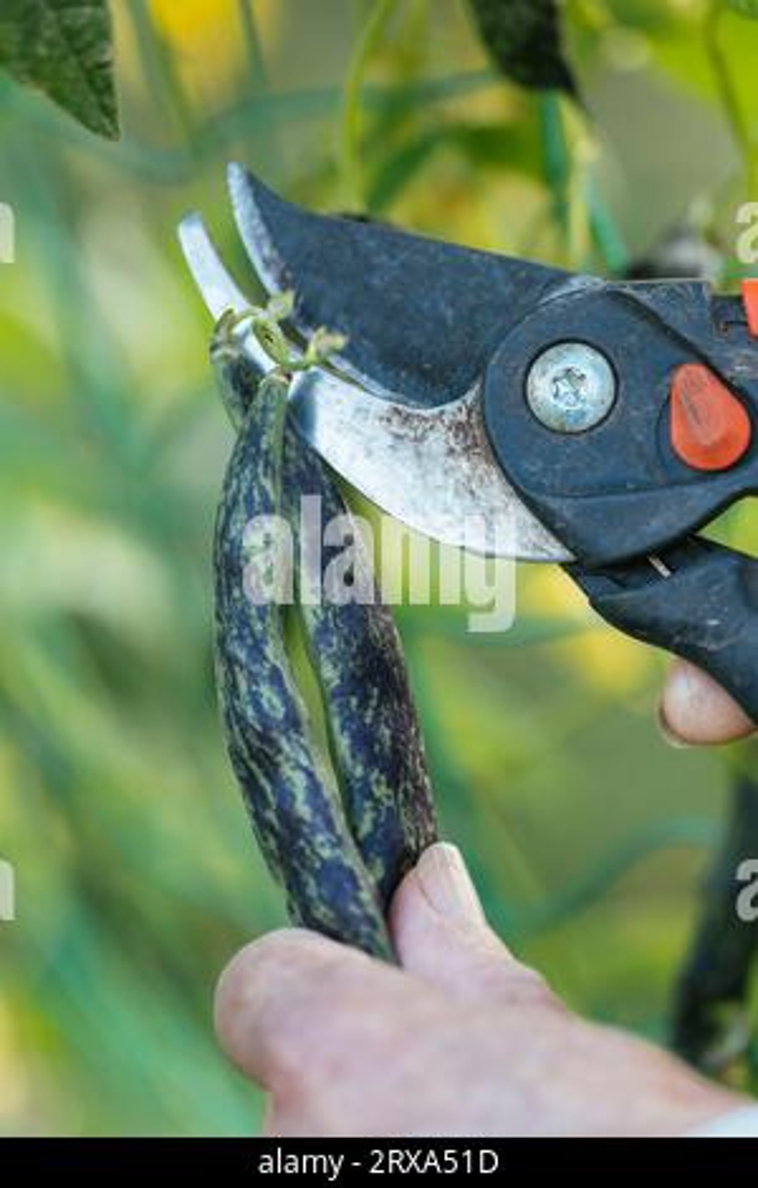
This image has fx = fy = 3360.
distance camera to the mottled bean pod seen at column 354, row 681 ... 451 millimeters.
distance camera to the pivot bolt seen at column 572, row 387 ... 469 millimeters.
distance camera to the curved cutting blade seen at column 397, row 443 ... 465 millimeters.
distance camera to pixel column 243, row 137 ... 646 millimeters.
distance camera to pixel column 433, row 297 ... 478 millimeters.
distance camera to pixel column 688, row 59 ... 606 millimeters.
